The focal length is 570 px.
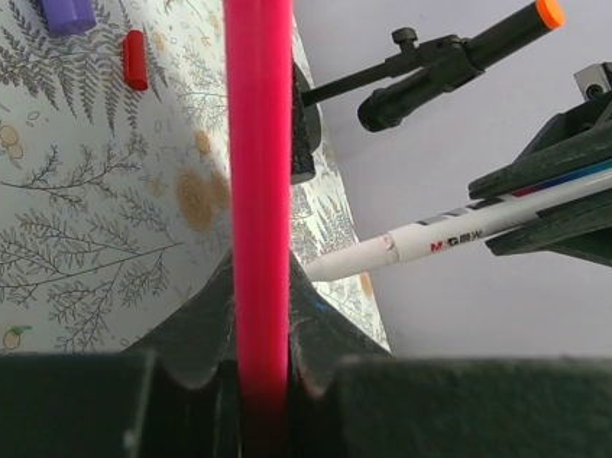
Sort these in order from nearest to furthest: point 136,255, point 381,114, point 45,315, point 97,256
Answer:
point 45,315
point 97,256
point 136,255
point 381,114

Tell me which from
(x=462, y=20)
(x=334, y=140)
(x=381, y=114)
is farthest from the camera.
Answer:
(x=334, y=140)

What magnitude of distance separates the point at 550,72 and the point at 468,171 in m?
0.152

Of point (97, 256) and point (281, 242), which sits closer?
point (281, 242)

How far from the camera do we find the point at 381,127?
2.202ft

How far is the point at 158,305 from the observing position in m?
0.325

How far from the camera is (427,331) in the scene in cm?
76.2

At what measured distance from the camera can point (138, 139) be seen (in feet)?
1.136

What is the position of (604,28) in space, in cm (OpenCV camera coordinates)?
(35.0, -23.7, 67.0)

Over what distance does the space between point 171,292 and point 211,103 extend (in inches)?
7.13

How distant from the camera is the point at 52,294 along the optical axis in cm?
25.5

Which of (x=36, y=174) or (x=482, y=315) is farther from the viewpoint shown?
(x=482, y=315)

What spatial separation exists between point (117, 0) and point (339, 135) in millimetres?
456

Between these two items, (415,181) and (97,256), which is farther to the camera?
(415,181)

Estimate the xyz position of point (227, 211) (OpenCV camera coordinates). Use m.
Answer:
(-0.060, -0.014, 0.430)

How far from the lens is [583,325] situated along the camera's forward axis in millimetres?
700

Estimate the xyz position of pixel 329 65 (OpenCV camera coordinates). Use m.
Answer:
(0.032, -0.229, 0.786)

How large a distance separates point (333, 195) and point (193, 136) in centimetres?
30.4

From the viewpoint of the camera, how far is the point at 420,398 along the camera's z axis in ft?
0.113

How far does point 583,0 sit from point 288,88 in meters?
0.748

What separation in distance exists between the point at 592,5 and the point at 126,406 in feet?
2.557

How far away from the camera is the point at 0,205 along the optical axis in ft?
0.784

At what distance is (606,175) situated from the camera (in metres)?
0.158
